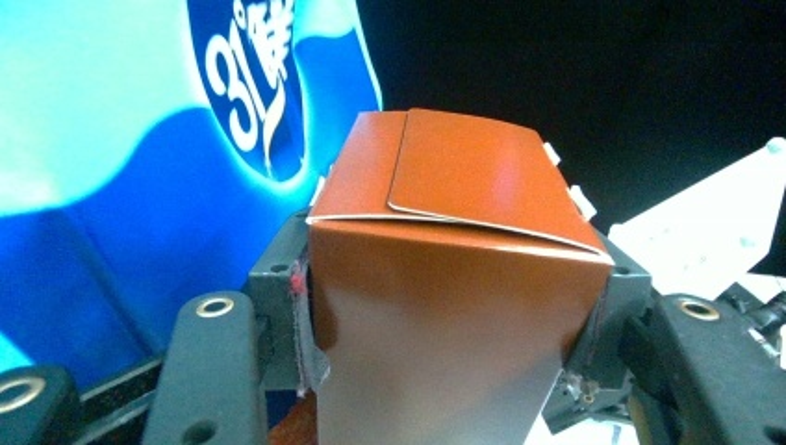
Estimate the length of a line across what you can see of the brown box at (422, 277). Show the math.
True size: about 5.5 cm
Endpoints: (314, 277), (605, 277)
Size in the image = 605 - 314 = 291 px
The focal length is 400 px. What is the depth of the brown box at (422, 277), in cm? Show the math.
Depth = focal length * true size / size in the image = 400 * 5.5 / 291 = 7.6 cm
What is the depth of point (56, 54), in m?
0.060
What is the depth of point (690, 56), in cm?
61.5
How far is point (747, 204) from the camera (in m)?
0.174
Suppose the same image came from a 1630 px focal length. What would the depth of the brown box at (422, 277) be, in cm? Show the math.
Depth = focal length * true size / size in the image = 1630 * 5.5 / 291 = 30.8 cm
